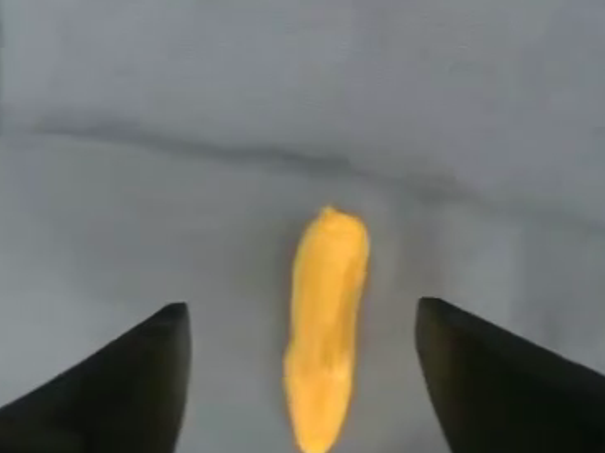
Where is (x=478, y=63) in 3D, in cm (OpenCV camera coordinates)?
(3.5, -3.3, 11.0)

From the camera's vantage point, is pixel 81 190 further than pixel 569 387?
Yes

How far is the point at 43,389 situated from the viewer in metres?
0.07

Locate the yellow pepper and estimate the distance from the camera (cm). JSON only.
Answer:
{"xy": [323, 330], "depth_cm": 12.2}

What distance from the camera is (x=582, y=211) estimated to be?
117 millimetres

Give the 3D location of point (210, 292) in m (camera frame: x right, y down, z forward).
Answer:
(-0.022, 0.016, 0.128)

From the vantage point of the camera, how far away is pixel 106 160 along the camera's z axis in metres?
0.12

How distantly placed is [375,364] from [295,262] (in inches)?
1.26

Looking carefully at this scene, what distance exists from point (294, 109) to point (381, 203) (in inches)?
1.10

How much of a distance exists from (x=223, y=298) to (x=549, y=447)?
0.256 ft

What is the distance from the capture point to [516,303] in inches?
4.84

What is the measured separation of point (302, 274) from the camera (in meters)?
0.12

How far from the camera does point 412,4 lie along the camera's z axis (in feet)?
0.35

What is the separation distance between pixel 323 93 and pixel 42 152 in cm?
6.7

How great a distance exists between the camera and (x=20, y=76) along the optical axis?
0.12m

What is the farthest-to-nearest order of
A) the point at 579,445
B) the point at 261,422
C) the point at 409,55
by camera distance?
the point at 261,422 → the point at 409,55 → the point at 579,445

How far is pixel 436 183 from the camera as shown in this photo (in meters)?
0.12

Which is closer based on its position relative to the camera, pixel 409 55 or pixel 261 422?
pixel 409 55
